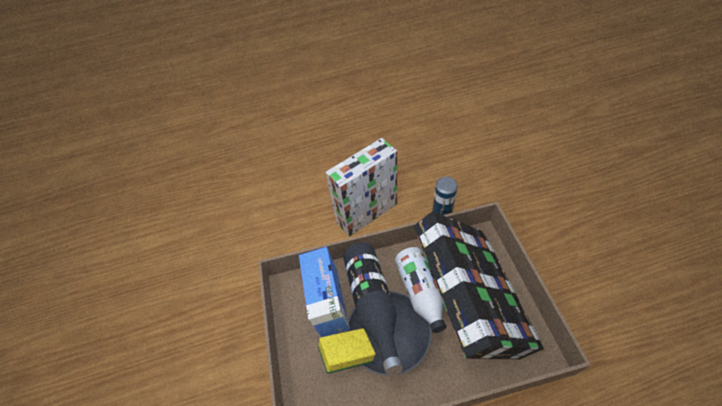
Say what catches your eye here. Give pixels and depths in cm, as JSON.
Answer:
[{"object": "sponge", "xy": [346, 350], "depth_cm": 76.2}, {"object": "box", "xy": [323, 293], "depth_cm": 78.6}]

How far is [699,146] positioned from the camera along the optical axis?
1136 mm

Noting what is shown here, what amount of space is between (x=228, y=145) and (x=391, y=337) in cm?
85.3

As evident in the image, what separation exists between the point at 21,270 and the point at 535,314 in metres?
1.304

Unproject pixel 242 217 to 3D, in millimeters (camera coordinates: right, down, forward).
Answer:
(-331, 42, 1098)

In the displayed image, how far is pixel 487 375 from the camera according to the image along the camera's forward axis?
2.661 feet

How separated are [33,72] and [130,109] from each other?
1.886 feet

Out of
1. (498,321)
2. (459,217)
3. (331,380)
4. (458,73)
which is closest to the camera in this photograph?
(498,321)

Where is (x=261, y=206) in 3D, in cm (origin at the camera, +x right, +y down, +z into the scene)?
(-28.2, 1.0, 111.7)

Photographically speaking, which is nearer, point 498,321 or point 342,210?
point 498,321

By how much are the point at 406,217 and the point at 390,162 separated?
0.196 m

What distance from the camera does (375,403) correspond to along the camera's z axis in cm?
79.5

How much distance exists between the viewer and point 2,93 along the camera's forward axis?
5.044ft

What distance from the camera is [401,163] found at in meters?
1.177

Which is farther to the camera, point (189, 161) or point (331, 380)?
point (189, 161)

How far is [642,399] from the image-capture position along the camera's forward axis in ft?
2.522

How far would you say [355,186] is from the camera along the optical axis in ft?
2.959

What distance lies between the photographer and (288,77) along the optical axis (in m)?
1.467
